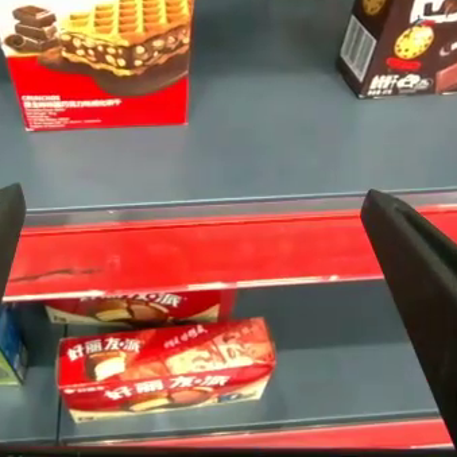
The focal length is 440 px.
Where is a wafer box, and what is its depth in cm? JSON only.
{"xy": [93, 26], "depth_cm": 22.7}
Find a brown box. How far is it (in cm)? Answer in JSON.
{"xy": [438, 24], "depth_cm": 25.6}
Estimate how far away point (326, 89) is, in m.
0.303
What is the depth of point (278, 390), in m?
0.580
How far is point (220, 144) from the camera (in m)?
0.266
